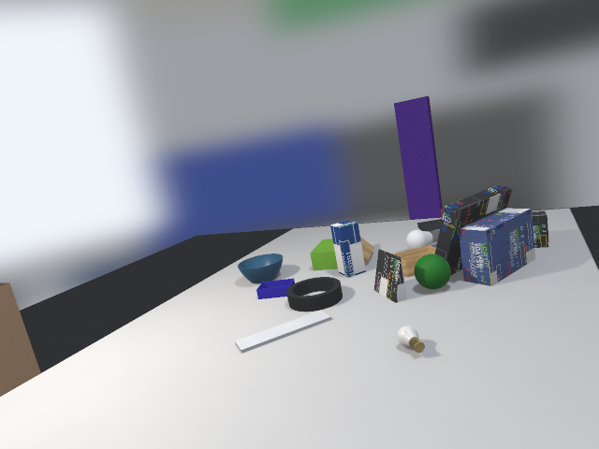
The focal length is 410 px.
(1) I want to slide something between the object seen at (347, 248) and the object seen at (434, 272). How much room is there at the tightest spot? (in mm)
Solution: 135
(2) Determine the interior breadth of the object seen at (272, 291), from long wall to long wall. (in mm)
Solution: 37
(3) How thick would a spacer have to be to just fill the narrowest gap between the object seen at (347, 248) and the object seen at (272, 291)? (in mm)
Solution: 96
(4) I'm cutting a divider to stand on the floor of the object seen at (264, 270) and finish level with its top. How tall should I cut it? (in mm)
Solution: 35
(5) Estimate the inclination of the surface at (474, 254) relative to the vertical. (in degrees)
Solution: 0
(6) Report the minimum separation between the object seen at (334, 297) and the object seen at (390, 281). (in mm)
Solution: 55
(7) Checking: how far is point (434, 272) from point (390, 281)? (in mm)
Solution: 69
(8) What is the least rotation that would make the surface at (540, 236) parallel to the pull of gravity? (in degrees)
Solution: 0
